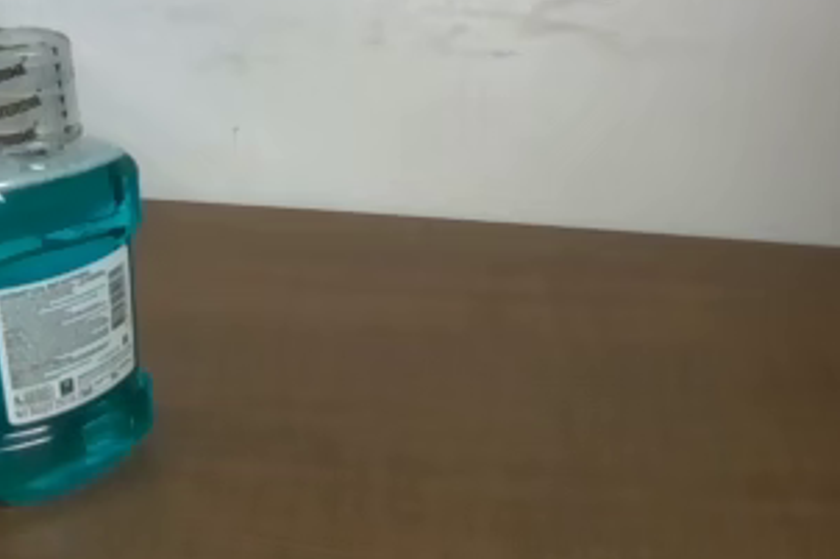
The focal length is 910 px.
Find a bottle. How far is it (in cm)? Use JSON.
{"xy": [34, 209], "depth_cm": 30.5}
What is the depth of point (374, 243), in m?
0.593
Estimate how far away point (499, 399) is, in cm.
44.2
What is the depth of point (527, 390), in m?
0.448
